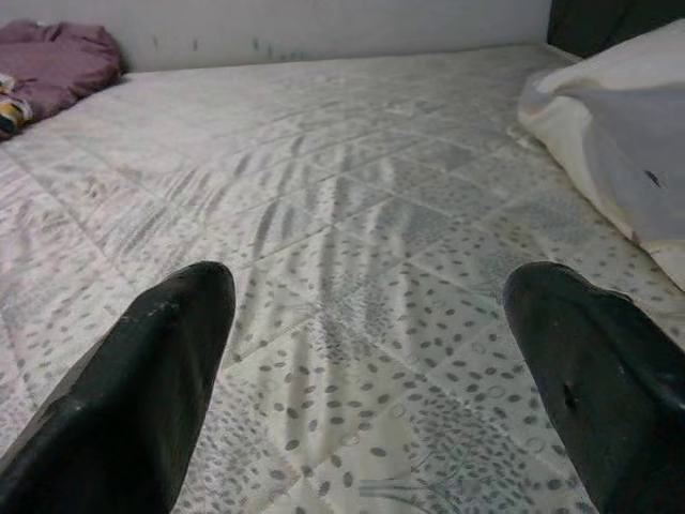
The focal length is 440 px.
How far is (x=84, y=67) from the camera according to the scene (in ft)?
3.667

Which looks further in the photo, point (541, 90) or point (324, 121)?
point (324, 121)

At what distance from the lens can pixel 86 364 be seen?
6.2cm

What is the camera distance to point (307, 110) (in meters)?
0.830

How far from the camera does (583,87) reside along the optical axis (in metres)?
0.481

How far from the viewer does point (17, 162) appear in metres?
0.713

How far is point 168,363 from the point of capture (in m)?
0.066

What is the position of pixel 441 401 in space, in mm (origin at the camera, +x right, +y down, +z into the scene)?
(59, 90, 274)

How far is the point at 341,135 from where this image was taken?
699mm

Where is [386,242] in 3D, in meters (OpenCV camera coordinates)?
(0.039, -0.015, 0.430)

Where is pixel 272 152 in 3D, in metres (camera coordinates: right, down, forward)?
(-0.113, -0.160, 0.659)

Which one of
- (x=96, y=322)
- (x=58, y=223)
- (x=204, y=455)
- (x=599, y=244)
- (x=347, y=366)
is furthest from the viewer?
(x=58, y=223)

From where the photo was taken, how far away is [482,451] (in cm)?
24.5

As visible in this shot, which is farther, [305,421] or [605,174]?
[605,174]

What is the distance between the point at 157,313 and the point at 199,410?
0.076 ft

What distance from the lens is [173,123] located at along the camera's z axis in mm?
822

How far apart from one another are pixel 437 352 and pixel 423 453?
7.8 cm

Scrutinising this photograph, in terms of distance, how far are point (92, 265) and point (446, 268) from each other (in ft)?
1.130

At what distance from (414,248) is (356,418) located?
19.4cm

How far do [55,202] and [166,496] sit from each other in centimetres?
61.6

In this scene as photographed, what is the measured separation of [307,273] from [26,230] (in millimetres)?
360

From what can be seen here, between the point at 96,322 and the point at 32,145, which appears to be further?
the point at 32,145

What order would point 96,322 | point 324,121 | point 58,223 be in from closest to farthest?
1. point 96,322
2. point 58,223
3. point 324,121
